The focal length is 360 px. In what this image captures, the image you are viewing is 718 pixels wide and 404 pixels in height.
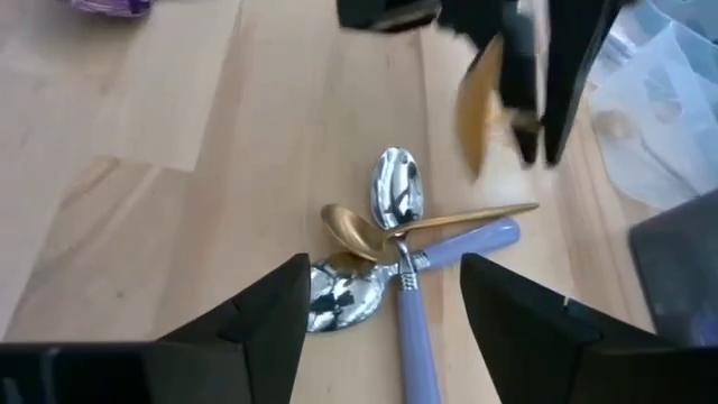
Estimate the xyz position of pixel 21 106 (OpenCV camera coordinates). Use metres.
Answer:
(-0.146, -0.043, 0.158)

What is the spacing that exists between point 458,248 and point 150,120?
178 millimetres

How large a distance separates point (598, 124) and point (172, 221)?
37.1cm

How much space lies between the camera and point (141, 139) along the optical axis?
173 mm

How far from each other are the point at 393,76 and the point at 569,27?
0.139 meters

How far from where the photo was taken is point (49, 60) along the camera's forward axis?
17.1cm

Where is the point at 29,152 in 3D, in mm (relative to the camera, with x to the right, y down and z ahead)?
(-137, -22, 152)

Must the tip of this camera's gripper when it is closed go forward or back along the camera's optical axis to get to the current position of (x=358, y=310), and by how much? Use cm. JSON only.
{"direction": "forward", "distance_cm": 6.4}

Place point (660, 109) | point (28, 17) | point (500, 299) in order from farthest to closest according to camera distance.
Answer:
point (660, 109) → point (28, 17) → point (500, 299)

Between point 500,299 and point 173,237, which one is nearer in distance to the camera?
point 500,299

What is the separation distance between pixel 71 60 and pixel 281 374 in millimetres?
189

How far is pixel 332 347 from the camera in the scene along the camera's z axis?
0.169 meters

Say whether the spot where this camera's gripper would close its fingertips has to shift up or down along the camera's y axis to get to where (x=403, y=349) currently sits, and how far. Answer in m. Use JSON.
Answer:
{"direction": "down", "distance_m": 0.053}

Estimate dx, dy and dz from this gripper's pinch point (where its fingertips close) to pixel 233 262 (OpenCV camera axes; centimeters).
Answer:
(-6.7, 0.8, 5.8)

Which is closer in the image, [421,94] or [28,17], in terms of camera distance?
[28,17]

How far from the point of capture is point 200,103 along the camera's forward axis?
19.3cm

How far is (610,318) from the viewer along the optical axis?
6.8cm

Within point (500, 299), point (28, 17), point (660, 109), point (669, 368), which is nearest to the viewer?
point (669, 368)

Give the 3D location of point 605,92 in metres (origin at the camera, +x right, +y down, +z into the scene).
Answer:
(0.238, -0.107, 0.346)

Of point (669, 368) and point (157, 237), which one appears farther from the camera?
point (157, 237)

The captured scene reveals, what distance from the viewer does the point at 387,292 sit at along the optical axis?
190mm

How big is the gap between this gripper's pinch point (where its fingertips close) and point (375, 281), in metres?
0.076

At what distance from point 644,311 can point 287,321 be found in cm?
30.3

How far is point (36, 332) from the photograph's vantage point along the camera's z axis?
0.130 m

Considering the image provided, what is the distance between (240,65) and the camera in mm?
214

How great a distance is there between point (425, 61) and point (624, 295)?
0.231 meters

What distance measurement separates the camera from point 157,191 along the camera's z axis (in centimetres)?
16.6
